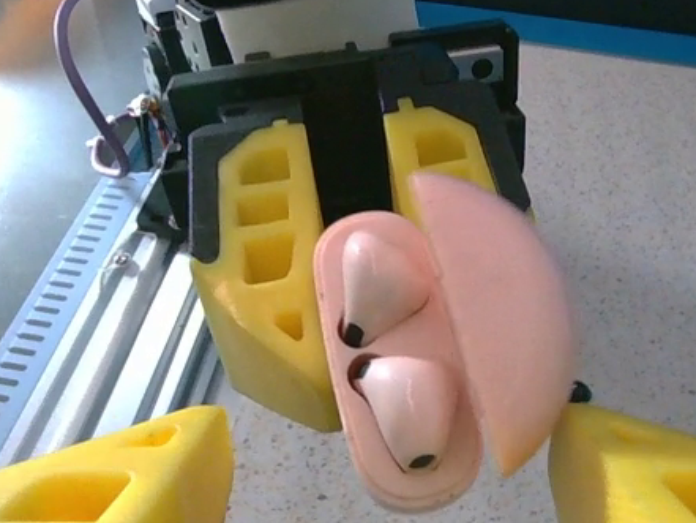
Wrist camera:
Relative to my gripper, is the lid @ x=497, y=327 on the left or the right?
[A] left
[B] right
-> B
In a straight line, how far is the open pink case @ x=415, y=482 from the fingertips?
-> 0.8 centimeters
